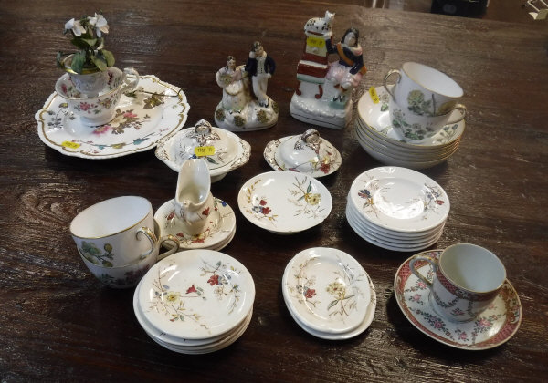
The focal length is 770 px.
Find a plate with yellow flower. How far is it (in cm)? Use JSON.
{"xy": [284, 201], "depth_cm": 95.9}
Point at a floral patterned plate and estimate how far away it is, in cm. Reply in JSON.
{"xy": [122, 130], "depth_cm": 106.5}
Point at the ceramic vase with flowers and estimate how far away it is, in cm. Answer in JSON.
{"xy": [88, 54], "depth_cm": 103.3}
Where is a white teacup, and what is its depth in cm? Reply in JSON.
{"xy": [462, 281], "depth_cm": 84.9}
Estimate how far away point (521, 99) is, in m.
1.172
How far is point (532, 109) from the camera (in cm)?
115.1
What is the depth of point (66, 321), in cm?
83.8
